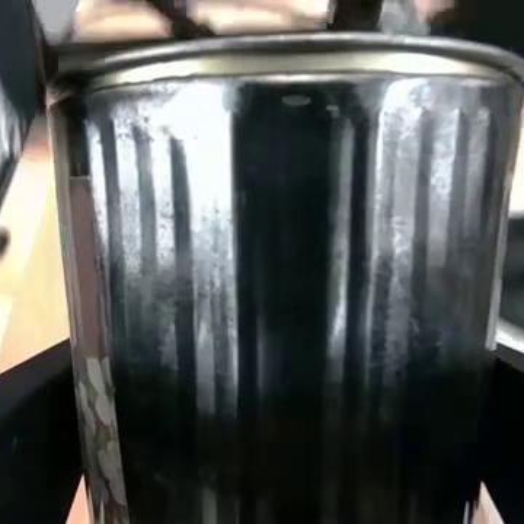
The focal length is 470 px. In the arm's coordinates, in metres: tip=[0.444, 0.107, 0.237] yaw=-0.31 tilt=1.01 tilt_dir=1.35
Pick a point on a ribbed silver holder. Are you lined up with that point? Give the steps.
Ribbed silver holder: pixel (287, 262)
Where the gripper would land if lowered straight down: (269, 344)
Error right in the picture ≈ 0.004 m
Error up in the picture ≈ -0.013 m, ignoring height (the point only appears above the landing spot because of the viewpoint)
Picture right, in the arm's axes = (cos(yaw), sin(yaw)) = (cos(-0.31), sin(-0.31)) = (0.952, -0.305)
Picture up, in the arm's axes = (-sin(yaw), cos(yaw)) = (0.305, 0.952)
Move = error right · picture right + error up · picture up = 0.004 · (0.952, -0.305) + (-0.013) · (0.305, 0.952) = (0.000, -0.014) m
Target = tip + move = (0.444, 0.107) + (0.000, -0.014) = (0.444, 0.093) m
Length of the move = √(0.000² + (-0.014)²) = 0.014 m
Lined up (within 0.02 m)? 0.014 < 0.02, so yes
